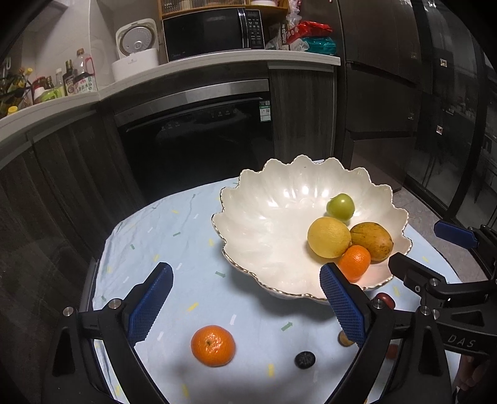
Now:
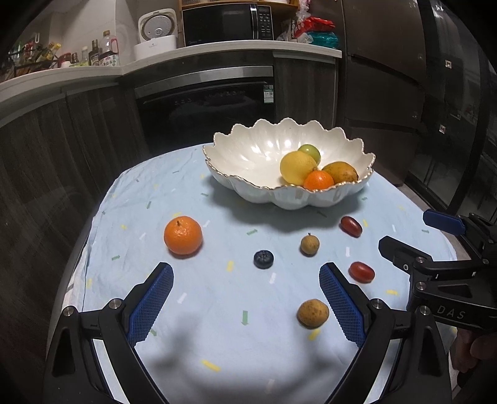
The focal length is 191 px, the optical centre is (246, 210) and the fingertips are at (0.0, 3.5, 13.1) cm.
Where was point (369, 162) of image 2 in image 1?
[402, 223]
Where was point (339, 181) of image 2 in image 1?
[376, 255]
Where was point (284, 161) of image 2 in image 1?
[314, 232]
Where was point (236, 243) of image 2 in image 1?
[271, 343]
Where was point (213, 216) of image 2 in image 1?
[237, 307]
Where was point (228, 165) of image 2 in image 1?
[243, 231]
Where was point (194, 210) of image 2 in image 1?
[213, 300]
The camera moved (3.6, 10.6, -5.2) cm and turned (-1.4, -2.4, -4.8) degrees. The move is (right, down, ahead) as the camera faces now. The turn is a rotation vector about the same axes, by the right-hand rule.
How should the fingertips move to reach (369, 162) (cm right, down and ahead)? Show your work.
Same point in image 1: (402, 223)
Lens distortion: too large to triangulate
Depth by eye ≈ 24.7 cm
Right of the camera ≈ 19.3 cm
Down from the camera ≈ -7.5 cm
Offset = (right, down, depth) − fingertips = (19.3, -7.5, 24.7) − (0.0, 3.5, 13.1) = (19.3, -11.0, 11.6) cm
Is that point where the fingertips would close? no
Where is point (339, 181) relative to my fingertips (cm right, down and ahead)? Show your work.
Same point in image 1: (376, 255)
Lens distortion: too large to triangulate
Depth by eye ≈ 24.8 cm
Right of the camera ≈ 13.4 cm
Down from the camera ≈ -4.2 cm
Offset = (right, down, depth) − fingertips = (13.4, -4.2, 24.8) − (0.0, 3.5, 13.1) = (13.4, -7.7, 11.7) cm
Is that point where the fingertips would close? no
